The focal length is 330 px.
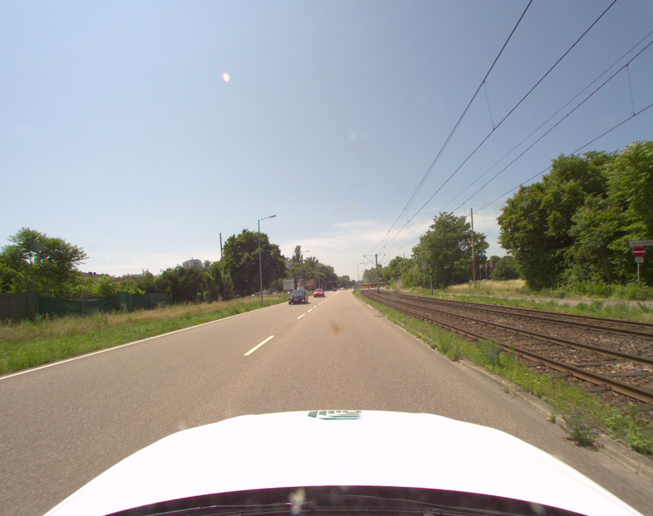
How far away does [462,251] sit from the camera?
5269 centimetres

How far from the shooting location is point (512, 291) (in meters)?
34.4

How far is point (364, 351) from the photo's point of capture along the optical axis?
773 centimetres

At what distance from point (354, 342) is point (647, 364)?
19.4ft

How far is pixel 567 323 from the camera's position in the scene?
10.3 meters

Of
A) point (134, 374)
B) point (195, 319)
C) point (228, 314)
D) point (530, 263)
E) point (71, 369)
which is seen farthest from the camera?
point (530, 263)

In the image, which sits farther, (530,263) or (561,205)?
(530,263)

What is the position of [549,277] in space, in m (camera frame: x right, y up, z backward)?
(18.62, -1.66, -27.39)

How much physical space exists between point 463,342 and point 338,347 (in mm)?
3188

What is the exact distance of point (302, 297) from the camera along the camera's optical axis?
3286 centimetres

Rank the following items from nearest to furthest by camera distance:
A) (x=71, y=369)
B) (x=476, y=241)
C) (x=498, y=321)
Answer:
(x=71, y=369)
(x=498, y=321)
(x=476, y=241)

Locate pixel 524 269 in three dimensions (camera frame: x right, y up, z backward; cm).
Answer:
(1892, -116, -3141)

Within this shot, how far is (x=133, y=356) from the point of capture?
315 inches

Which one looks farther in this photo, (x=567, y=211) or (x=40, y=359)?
(x=567, y=211)

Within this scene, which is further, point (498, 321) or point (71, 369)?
point (498, 321)

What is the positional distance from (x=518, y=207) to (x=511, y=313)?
18835 mm

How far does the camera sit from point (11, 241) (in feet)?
66.1

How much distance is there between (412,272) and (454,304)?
55.7 m

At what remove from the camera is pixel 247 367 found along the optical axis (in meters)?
6.28

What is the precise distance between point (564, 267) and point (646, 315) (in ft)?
62.1

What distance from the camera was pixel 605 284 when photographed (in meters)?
20.5

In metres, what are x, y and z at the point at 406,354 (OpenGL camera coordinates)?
(1.78, -2.16, -7.22)

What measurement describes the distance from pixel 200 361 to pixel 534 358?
6897 millimetres
